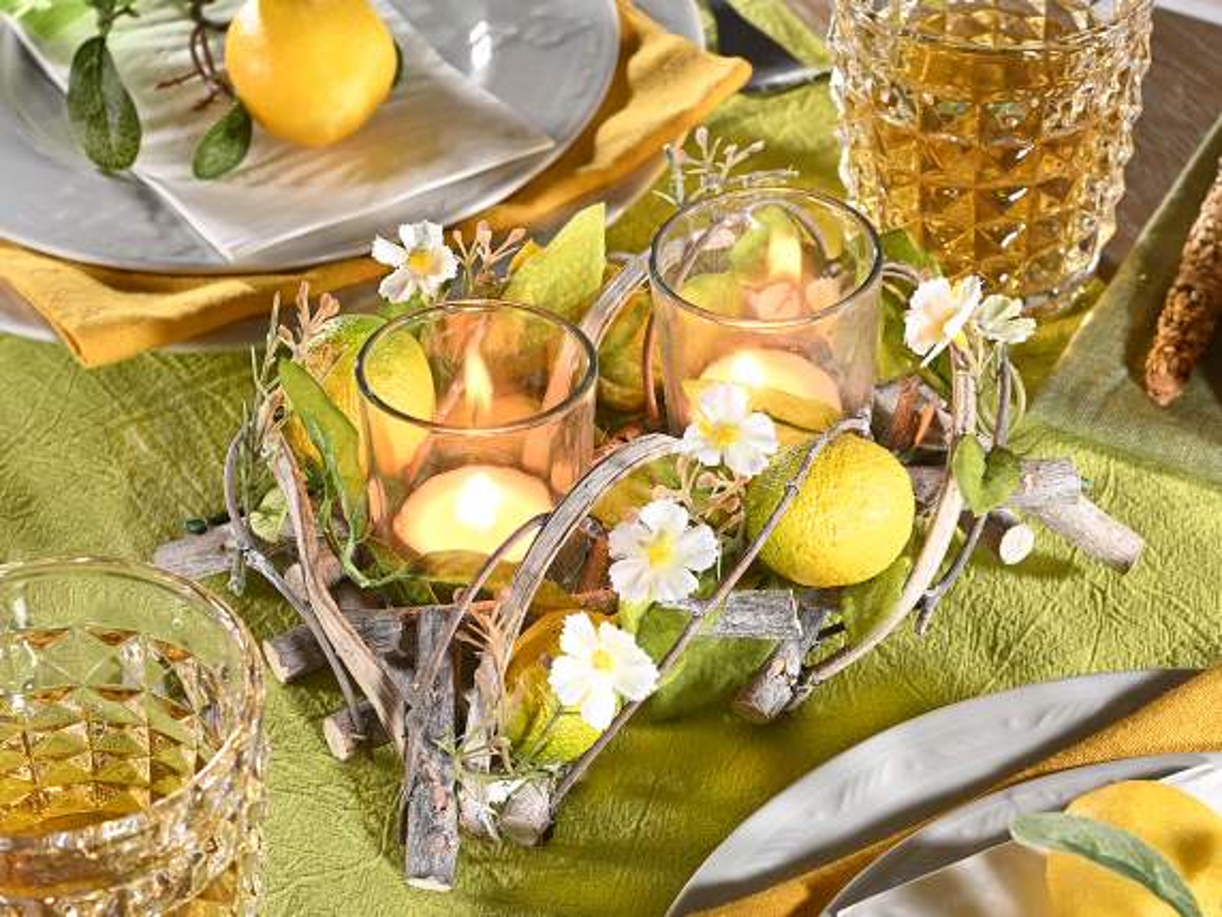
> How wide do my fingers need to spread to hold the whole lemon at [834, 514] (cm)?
About 3.9 cm across.
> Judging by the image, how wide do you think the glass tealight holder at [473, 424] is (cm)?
Approximately 5.9 cm.
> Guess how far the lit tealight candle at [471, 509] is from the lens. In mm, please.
Around 705 mm.
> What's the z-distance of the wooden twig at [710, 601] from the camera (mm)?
I'd say 674 mm.
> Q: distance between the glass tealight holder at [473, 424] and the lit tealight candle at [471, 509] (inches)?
About 1.1 in, straight-line.
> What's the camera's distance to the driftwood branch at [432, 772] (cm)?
Roughly 69.4 cm.
